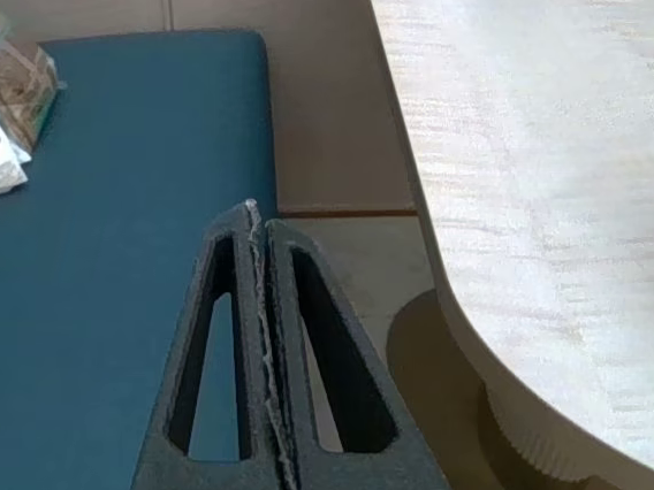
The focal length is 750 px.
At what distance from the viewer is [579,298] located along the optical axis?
0.411 meters

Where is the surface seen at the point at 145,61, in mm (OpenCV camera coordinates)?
(-343, -351, 1388)

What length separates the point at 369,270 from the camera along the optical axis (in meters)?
1.711

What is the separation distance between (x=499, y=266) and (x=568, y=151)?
13.9 cm

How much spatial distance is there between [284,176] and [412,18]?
111.7 cm

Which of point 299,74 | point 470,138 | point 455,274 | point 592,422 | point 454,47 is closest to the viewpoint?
point 592,422

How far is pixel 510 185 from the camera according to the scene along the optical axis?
0.491m

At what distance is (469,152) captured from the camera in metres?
0.519

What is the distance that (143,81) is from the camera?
1317 millimetres

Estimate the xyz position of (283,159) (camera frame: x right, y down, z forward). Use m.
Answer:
(-0.104, -0.203, 1.771)

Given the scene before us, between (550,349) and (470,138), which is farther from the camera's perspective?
(470,138)

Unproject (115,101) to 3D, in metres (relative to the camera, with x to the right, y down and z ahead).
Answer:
(-0.362, -0.249, 1.252)

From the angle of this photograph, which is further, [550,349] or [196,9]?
[196,9]

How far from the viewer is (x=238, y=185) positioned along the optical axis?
1.068 metres

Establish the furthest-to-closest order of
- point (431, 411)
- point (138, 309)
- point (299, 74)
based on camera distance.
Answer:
point (299, 74), point (431, 411), point (138, 309)

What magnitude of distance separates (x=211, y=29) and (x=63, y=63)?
1.092ft

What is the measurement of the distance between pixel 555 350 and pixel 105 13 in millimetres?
1389

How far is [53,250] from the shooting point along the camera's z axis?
928mm

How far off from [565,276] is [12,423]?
54.8 cm

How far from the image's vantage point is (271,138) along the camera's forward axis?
4.061 ft

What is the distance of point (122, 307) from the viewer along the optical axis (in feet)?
2.797

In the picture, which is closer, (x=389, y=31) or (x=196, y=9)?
(x=389, y=31)

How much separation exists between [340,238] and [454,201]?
1.315m
